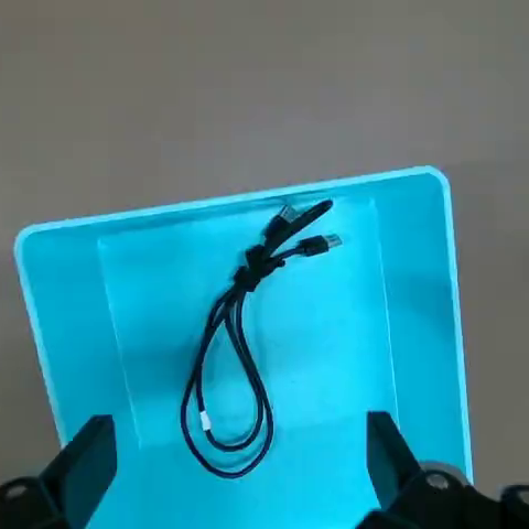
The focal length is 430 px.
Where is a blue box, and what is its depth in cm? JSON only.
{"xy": [353, 325], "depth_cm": 34.8}
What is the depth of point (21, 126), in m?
0.31
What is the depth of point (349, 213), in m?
0.34
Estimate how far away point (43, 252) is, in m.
0.25
